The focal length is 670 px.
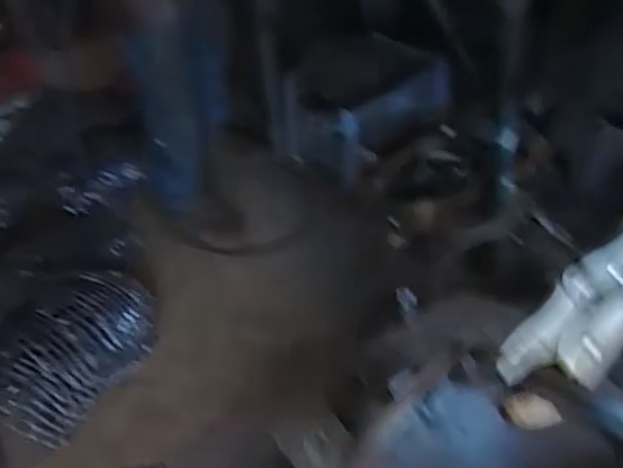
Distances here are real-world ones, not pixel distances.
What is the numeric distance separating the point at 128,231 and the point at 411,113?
0.873 m

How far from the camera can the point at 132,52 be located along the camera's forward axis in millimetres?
1893

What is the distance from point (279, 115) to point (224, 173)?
0.246 m

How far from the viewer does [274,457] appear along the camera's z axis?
0.361 m

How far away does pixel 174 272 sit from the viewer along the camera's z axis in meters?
1.675

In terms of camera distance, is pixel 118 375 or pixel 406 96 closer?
pixel 118 375

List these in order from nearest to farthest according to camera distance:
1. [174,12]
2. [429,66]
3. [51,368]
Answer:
[51,368] < [174,12] < [429,66]

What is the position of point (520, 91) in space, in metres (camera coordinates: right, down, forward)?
(0.549, -0.375, 1.748)

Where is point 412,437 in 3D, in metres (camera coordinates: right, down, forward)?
(0.056, 0.112, 0.373)

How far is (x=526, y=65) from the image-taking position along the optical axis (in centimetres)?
168.3

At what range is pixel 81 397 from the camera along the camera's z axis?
1384 millimetres

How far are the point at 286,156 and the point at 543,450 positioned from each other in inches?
66.96

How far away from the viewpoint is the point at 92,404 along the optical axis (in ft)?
4.583

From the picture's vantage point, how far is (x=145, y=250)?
5.721 ft

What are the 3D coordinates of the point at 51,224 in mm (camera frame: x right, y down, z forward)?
(-709, -27, 1808)

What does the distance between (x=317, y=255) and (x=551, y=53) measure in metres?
0.770

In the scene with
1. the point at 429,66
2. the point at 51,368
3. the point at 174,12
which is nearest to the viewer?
the point at 51,368

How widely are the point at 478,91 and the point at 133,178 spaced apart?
994 mm

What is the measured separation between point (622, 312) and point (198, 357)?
4.126ft

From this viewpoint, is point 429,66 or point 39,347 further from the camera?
point 429,66

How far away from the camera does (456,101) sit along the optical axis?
6.112 ft

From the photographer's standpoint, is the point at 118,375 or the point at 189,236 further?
the point at 189,236

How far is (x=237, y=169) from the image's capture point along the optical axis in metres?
2.037
